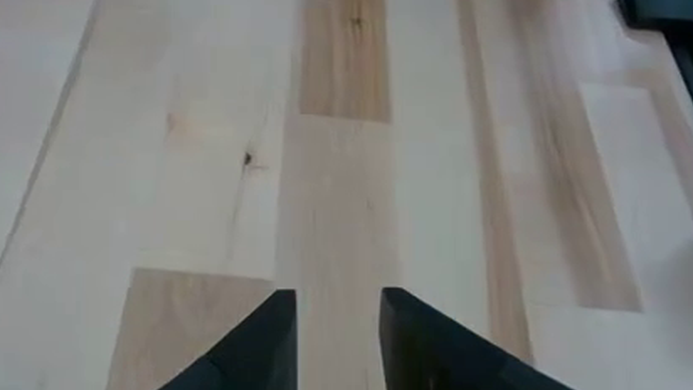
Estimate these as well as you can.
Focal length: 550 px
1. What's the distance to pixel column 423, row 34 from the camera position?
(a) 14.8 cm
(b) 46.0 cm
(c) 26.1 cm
(c) 26.1 cm
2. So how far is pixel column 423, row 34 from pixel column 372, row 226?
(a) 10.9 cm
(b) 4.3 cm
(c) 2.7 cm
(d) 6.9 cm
(a) 10.9 cm
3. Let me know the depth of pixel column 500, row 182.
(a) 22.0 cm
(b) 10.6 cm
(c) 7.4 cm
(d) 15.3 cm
(a) 22.0 cm
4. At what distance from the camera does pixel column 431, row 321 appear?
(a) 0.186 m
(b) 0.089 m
(b) 0.089 m
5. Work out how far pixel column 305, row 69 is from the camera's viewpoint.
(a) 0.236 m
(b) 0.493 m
(a) 0.236 m
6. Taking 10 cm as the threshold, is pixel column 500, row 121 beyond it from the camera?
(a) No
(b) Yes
(b) Yes
